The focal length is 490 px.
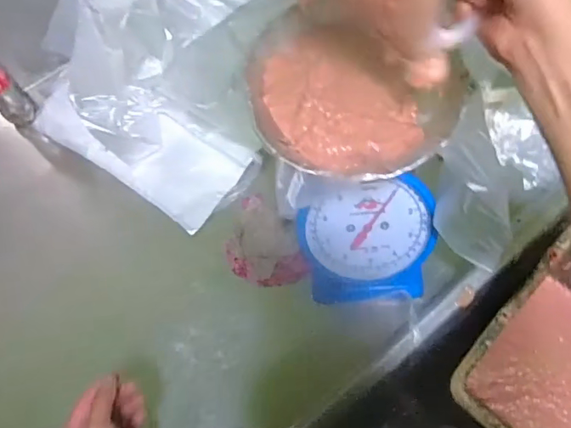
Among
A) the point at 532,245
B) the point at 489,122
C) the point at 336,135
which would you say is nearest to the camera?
the point at 336,135

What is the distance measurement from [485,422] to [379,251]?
29.9 cm

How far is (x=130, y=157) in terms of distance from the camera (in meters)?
0.947

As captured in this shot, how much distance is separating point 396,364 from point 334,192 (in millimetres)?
260

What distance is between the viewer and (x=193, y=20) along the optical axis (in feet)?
3.443

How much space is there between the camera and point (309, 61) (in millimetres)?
620

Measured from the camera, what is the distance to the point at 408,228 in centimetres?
71.4

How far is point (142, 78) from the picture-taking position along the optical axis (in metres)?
0.924

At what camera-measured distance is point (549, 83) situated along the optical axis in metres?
0.372

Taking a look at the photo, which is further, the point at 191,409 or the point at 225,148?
the point at 225,148

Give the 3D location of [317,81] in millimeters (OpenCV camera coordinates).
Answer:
(42, -154, 605)

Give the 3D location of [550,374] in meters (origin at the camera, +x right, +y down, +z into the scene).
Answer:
(0.585, 0.352, 0.978)

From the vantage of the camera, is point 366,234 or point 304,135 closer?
point 304,135

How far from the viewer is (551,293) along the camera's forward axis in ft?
3.294

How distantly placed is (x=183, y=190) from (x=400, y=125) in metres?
0.484

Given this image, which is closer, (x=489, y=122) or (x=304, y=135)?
(x=304, y=135)

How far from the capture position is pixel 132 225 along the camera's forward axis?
0.900m

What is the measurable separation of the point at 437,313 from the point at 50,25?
2.930 feet

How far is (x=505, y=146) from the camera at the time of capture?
0.830m

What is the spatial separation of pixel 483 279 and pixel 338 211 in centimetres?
24.0

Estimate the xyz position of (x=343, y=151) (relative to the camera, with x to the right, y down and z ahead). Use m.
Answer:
(0.068, -0.068, 0.560)

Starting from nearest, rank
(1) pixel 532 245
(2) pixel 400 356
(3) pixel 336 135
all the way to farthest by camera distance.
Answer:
1. (3) pixel 336 135
2. (2) pixel 400 356
3. (1) pixel 532 245

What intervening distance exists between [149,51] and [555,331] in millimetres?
981
